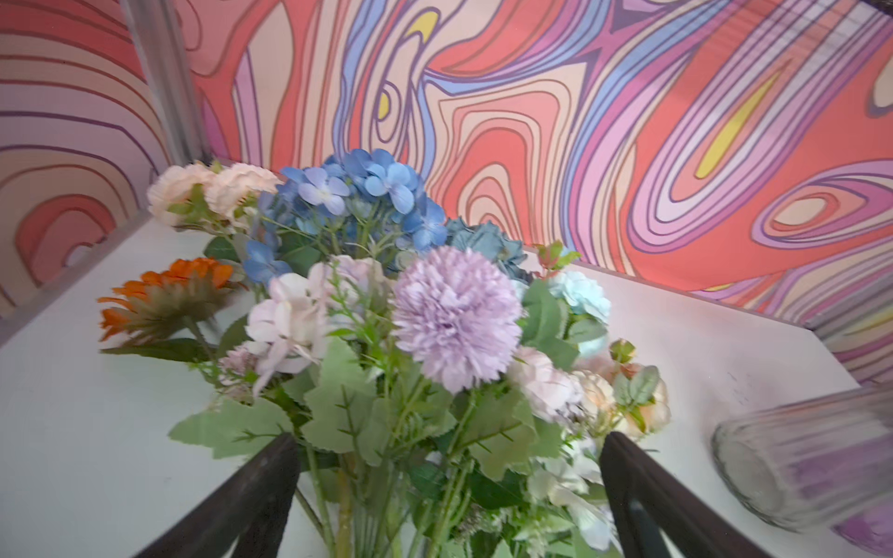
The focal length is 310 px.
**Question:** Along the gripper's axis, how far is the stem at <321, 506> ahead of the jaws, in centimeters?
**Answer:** Still 6.8 centimeters.

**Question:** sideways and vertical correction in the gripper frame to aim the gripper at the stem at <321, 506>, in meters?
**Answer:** Aligning the claw with the stem at <321, 506> in the end effector's frame takes 0.089 meters left and 0.148 meters down.

